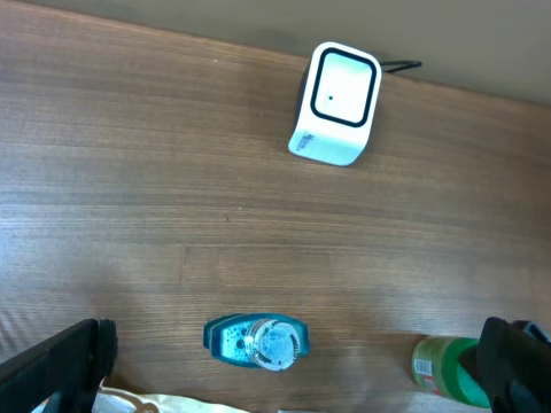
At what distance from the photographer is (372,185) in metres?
0.497

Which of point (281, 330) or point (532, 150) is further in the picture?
point (532, 150)

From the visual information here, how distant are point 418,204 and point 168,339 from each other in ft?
1.177

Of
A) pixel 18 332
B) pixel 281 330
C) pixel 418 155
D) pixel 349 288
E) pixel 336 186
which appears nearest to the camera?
pixel 281 330

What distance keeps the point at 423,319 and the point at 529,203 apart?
274mm

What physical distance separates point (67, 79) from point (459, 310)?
0.563 meters

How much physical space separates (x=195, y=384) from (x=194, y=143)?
0.269 meters

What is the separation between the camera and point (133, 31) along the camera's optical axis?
482 mm

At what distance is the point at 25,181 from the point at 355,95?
1.229 ft

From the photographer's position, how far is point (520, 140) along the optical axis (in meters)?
0.590

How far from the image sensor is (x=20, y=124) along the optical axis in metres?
0.416

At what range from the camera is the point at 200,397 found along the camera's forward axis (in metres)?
0.376

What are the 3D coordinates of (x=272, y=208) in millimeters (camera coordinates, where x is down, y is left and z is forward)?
(2, 3, 455)

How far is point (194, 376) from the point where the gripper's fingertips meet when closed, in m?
0.329

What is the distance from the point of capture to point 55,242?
38.9 cm

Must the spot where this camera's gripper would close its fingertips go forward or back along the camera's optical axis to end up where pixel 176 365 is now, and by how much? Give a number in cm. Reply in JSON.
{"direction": "forward", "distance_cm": 28.5}

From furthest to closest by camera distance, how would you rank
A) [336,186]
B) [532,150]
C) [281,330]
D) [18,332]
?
[532,150] > [336,186] > [18,332] > [281,330]

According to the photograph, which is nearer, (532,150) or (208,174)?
(208,174)

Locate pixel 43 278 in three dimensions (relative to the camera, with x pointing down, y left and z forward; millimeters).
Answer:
(71, 230, 376)

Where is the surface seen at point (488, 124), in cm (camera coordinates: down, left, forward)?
(-13.3, -34.6, 58.4)

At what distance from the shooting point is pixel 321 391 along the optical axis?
40.4 cm

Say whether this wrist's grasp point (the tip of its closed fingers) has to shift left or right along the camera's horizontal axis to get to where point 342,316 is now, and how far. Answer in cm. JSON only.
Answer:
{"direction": "right", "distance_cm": 7.6}

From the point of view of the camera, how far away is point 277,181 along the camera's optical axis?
1.532 ft

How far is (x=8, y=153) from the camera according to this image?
1.327ft

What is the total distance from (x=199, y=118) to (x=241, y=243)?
0.166 metres

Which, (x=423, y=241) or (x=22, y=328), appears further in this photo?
(x=423, y=241)

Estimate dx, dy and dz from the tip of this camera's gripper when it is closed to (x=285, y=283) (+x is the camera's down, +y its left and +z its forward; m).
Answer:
(0.056, -0.008, 0.336)
